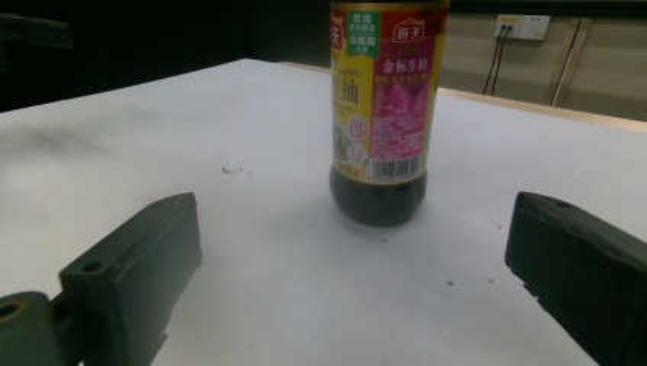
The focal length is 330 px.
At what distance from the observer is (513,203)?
232mm

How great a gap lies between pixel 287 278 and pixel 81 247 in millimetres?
139

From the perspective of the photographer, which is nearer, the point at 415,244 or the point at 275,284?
the point at 275,284

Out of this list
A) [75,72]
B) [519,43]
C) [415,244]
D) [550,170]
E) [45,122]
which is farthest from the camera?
[519,43]

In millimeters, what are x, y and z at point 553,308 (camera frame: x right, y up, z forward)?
(54, -30, 78)

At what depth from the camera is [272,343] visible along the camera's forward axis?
0.498 feet

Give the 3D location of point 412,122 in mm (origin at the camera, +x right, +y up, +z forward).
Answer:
(48, 32, 178)

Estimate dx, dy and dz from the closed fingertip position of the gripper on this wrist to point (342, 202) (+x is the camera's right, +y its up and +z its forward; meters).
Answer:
(0.004, -0.006, 0.103)

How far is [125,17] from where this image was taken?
61.5cm

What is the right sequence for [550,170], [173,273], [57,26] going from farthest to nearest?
[57,26]
[550,170]
[173,273]

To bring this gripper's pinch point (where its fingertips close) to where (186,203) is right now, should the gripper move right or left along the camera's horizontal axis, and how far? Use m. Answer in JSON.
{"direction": "left", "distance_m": 0.043}

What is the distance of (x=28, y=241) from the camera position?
0.719ft

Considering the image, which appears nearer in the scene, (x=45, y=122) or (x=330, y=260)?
(x=330, y=260)

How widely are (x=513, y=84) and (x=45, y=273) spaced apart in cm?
156.1

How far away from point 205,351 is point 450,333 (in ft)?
0.37

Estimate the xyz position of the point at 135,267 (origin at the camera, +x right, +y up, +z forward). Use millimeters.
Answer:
(-35, -16, 62)

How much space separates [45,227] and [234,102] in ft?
0.88

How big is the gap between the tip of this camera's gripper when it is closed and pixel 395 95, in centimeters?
8.1

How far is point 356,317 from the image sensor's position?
16.1 centimetres

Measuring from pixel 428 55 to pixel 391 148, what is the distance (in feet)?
0.17

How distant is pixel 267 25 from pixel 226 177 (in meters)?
0.60

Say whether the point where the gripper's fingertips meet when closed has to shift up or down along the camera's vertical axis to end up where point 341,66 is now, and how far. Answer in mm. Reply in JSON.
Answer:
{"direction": "up", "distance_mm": 68}

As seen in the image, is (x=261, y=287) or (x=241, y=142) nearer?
(x=261, y=287)

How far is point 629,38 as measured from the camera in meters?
1.10

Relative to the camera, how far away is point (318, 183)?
0.27 metres

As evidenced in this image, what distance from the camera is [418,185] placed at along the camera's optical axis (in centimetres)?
20.6

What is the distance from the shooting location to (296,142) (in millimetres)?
333
